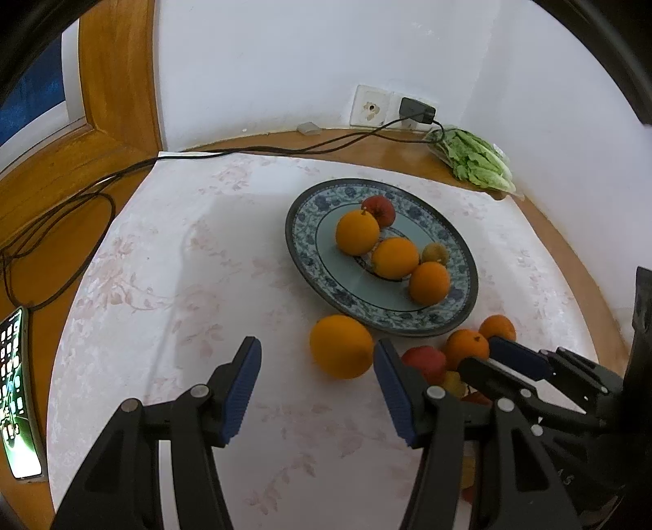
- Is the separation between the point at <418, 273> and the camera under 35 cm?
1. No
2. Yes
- 2
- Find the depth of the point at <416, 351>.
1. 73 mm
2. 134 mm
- 2
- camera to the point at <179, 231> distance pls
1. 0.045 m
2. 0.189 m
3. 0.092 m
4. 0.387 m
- 2
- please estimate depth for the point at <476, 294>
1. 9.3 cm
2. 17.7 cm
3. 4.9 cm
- 2
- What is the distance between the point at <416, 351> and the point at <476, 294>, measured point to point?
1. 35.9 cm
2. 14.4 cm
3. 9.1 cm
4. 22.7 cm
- 3
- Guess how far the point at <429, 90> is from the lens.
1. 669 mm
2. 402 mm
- 2
